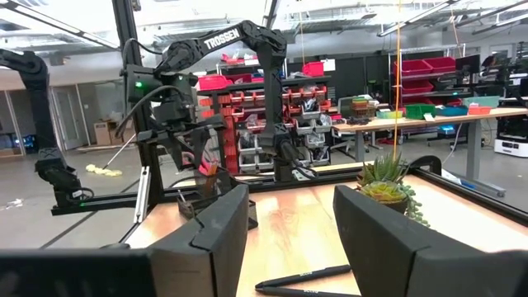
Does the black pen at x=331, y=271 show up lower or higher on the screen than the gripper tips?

Lower.

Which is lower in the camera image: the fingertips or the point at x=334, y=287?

The point at x=334, y=287.

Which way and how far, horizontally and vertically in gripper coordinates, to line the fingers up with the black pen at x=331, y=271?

3.2 in right, then 9.4 in down.

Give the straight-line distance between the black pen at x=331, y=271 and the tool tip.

12.6 in.

